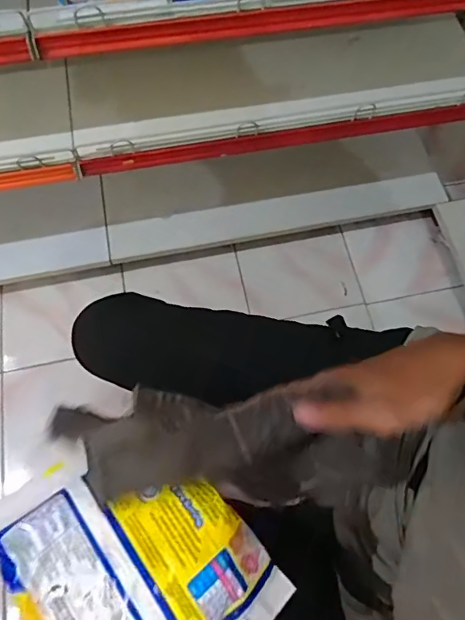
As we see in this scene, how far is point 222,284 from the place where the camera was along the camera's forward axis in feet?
4.193

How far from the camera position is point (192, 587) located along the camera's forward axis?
347mm

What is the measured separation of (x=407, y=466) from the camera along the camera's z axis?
21.15 inches

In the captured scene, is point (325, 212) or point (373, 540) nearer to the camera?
point (373, 540)

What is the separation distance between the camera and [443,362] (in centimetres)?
41.0

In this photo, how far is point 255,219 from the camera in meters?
1.214

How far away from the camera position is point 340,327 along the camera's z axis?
650 millimetres

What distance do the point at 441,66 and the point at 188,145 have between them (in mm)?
750

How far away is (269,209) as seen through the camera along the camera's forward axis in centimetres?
121.5

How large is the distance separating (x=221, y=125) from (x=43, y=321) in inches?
24.66

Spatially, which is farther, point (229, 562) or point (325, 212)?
point (325, 212)

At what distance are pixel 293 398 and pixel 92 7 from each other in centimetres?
59.2

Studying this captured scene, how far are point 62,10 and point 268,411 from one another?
61.3 cm

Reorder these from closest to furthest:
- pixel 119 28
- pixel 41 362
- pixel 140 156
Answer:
1. pixel 119 28
2. pixel 140 156
3. pixel 41 362

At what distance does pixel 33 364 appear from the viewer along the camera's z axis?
3.802ft

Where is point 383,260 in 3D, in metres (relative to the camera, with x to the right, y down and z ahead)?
(0.388, -0.138, 1.248)

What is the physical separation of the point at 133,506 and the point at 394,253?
105.0cm

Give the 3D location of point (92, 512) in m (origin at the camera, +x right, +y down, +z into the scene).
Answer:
(-0.096, 0.134, 0.366)

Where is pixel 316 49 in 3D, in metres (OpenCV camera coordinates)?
(0.195, -0.606, 1.052)

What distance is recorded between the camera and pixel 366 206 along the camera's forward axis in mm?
1215

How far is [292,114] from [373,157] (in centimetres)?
47.6

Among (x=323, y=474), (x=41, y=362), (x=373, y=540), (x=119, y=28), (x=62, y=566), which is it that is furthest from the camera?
(x=41, y=362)

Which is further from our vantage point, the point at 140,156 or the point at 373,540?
the point at 140,156
